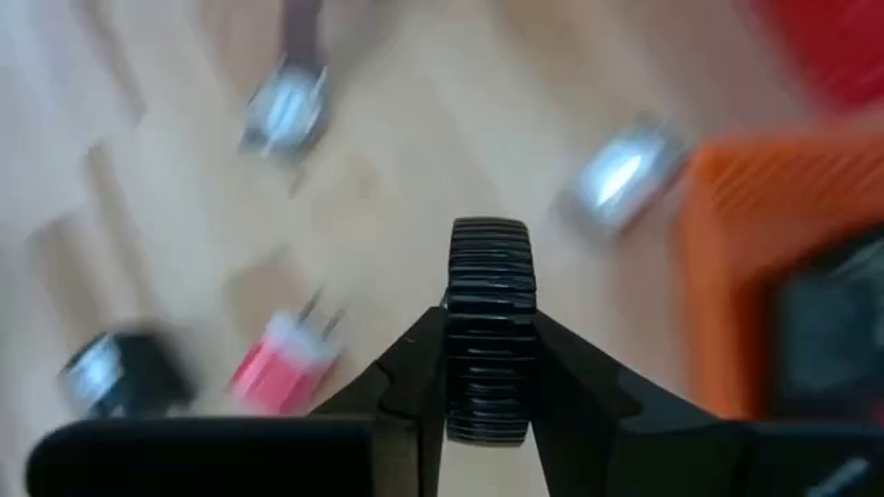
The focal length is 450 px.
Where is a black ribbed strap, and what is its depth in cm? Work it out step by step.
Location: (492, 287)
Edge pixels: (491, 218), (491, 443)
Span in pixels = 443 - 218 = 225 px
True span ≈ 5.1 cm
Depth = focal length × true span / span in pixels = 450 × 5.1 / 225 = 10.2 cm
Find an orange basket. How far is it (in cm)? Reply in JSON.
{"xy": [783, 195], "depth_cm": 16.1}
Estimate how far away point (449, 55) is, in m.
0.215
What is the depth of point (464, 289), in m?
0.096
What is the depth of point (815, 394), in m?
0.152
